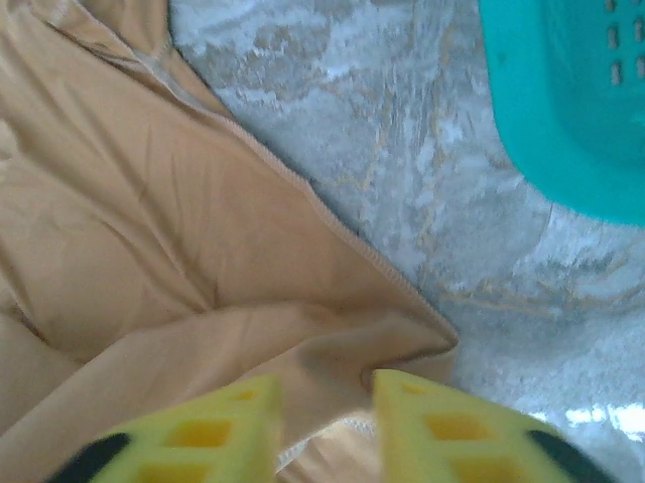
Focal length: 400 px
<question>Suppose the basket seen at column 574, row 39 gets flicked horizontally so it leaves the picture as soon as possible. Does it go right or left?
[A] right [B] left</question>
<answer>[A] right</answer>
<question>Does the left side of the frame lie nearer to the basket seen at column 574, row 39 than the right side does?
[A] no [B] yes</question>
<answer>[A] no</answer>
